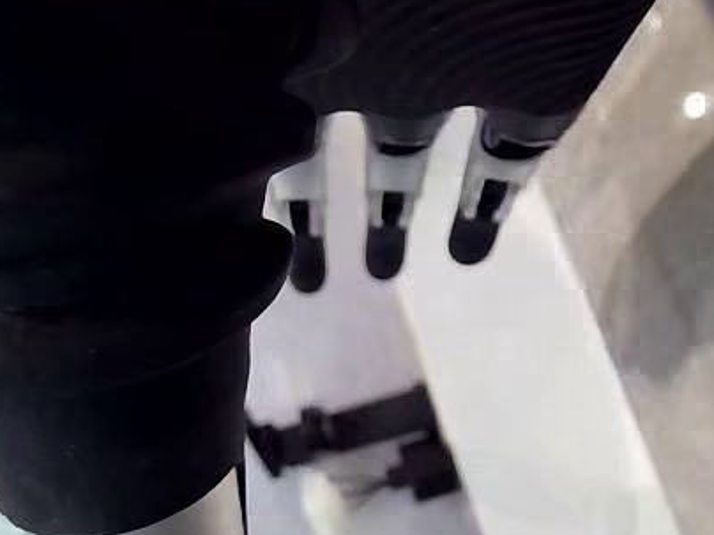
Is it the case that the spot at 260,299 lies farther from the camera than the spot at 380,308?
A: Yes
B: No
B: No
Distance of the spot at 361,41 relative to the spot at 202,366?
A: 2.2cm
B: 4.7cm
B: 4.7cm
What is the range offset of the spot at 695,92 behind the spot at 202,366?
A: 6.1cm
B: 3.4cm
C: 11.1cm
C: 11.1cm
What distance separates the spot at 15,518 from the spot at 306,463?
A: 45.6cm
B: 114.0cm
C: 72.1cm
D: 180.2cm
A: 45.6cm
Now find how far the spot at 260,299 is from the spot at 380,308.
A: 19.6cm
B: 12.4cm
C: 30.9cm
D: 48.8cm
D: 48.8cm
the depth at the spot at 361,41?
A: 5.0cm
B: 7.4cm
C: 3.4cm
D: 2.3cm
B: 7.4cm
